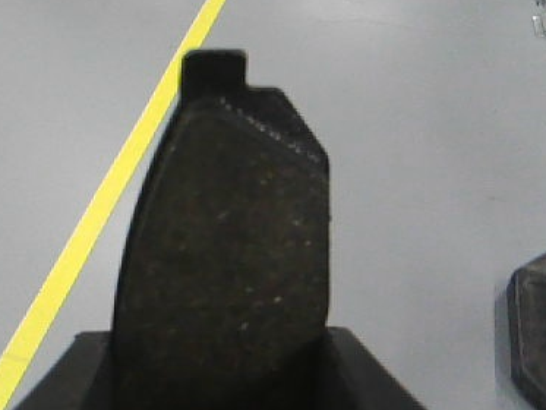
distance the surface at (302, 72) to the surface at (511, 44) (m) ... 0.60
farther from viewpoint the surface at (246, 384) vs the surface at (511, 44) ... surface at (511, 44)
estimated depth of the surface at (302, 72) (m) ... 1.93
